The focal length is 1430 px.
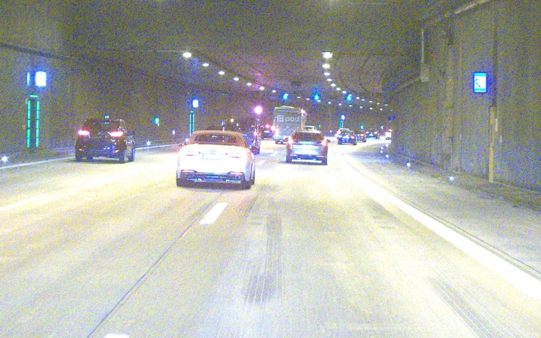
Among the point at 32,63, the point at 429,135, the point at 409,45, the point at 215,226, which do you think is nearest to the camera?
the point at 215,226

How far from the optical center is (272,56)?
74.6 metres

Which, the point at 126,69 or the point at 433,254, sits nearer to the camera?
the point at 433,254

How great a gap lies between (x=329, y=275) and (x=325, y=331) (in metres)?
4.00

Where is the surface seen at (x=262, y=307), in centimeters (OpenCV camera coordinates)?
(-6, 116, 1207)

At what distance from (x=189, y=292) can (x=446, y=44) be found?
4986cm

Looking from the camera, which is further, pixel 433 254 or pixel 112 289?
pixel 433 254

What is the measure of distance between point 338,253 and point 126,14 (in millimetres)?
49637

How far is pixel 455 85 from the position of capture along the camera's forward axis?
188 ft

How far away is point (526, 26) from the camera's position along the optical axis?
127ft

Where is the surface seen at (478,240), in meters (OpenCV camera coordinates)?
(2.88, 0.98, 19.74)

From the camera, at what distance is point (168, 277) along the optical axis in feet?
46.9

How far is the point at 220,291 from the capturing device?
13.1m

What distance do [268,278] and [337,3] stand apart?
51718 millimetres

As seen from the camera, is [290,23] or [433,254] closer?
[433,254]

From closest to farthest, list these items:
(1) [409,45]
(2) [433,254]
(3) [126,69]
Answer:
(2) [433,254] → (1) [409,45] → (3) [126,69]

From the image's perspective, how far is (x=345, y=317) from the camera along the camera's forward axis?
11.5 m

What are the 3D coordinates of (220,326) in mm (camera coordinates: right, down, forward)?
(-374, 1181, 10854)

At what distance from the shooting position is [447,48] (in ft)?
200

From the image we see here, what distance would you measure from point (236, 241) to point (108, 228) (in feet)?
8.09

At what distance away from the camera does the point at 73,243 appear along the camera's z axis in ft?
59.0

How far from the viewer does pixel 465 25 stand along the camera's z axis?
53603mm

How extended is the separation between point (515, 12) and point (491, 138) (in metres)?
6.18
